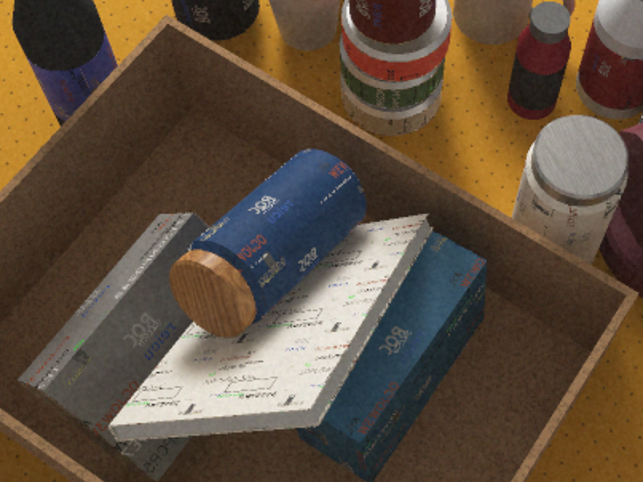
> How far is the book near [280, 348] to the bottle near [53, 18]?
about 11.4 inches
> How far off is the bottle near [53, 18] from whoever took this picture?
about 30.9 inches
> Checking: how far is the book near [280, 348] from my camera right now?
about 26.8 inches
